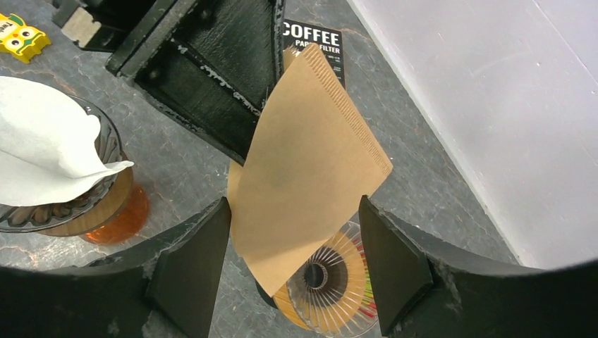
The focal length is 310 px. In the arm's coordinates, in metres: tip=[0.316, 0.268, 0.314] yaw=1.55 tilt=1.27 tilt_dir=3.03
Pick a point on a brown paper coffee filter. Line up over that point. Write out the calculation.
Brown paper coffee filter: at (318, 165)
Where the gripper would land: (288, 209)
Error right in the image ≈ 0.012 m
Error up in the image ≈ 0.021 m
Image right, in the arm's axes = (cos(yaw), sin(yaw)) = (cos(1.55), sin(1.55)) = (0.021, 1.000)
Image up, in the arm's axes = (-sin(yaw), cos(yaw)) = (-1.000, 0.021)
Move = error right × image right + error up × image up = 0.012 × (0.021, 1.000) + 0.021 × (-1.000, 0.021) = (-0.021, 0.012) m
Goal = tip + move = (0.316, 0.268) + (-0.021, 0.012) = (0.295, 0.280) m
Length of the move = √((-0.021)² + 0.012²) = 0.024 m
Lined up already (within 0.02 m)? 0.024 ≥ 0.02, so no
